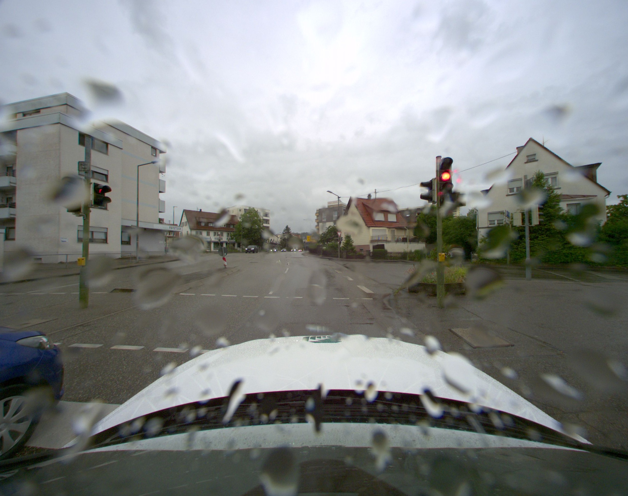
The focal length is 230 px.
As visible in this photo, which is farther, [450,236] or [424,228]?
[424,228]

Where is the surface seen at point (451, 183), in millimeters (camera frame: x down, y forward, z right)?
(-1373, 5224, 2952)

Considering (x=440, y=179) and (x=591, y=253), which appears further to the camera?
(x=591, y=253)

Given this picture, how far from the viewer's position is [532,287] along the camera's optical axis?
742 cm

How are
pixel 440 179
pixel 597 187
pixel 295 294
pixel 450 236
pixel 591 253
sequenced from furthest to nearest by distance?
pixel 450 236
pixel 597 187
pixel 591 253
pixel 295 294
pixel 440 179

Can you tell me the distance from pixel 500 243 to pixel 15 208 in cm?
4303

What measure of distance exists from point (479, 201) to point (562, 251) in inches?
314

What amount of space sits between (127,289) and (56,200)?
2100 cm

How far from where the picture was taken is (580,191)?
62.2 feet

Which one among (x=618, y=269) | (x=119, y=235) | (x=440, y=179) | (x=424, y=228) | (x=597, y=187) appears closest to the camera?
(x=440, y=179)

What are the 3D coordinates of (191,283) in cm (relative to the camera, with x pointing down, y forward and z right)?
(138, 885, -480)

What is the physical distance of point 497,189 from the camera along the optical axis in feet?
74.1

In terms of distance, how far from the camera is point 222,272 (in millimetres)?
12210

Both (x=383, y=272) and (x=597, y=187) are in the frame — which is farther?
(x=597, y=187)

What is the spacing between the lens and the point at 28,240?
20.7 metres

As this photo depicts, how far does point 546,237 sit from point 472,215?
1103 centimetres

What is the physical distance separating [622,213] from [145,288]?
40.3 m

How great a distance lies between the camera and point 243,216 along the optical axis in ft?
240

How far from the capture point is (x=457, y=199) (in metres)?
5.19

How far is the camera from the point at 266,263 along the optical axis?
68.7 ft

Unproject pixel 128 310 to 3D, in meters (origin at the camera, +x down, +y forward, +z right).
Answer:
(1.50, 5.60, -4.53)

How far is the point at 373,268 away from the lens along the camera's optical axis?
15611 millimetres

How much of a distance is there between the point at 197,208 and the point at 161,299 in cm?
7817
